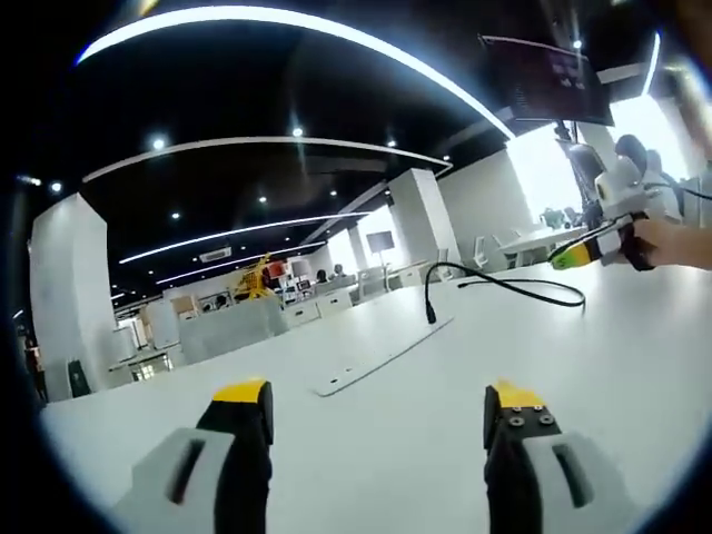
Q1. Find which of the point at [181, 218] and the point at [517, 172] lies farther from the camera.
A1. the point at [517, 172]

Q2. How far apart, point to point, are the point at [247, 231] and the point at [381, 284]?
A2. 3.73 metres

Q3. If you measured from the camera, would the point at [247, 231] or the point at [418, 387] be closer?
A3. the point at [418, 387]

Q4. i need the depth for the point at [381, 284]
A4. 2.87 metres

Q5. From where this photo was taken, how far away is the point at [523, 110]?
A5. 2.59 metres

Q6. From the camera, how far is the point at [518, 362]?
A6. 0.21 metres

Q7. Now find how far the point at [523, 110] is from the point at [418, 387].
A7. 4.40 metres

